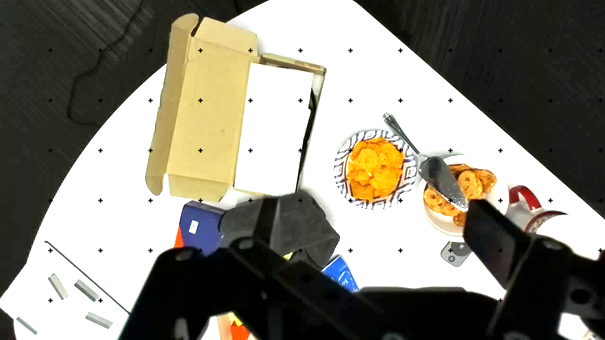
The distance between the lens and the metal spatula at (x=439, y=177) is 23.3 inches.
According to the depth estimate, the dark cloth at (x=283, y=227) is 25.2 inches from the camera.
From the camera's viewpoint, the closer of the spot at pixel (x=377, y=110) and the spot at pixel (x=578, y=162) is the spot at pixel (x=377, y=110).
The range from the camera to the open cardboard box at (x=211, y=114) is 24.5 inches.
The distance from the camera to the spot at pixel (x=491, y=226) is 5.4 inches.
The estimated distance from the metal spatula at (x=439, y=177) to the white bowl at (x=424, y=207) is 2.7 inches.
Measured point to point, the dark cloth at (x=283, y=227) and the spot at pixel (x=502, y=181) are 15.5 inches apart.
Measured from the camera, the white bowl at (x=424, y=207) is 24.9 inches away.
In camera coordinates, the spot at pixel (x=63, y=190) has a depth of 28.7 inches.
